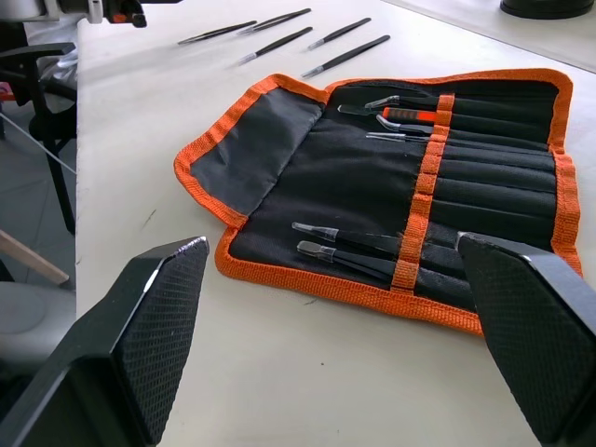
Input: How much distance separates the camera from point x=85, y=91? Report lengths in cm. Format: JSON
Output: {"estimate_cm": 36.3}
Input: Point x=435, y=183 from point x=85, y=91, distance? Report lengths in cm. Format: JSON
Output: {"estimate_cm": 35.2}
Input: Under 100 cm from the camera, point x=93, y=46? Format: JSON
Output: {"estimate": true}
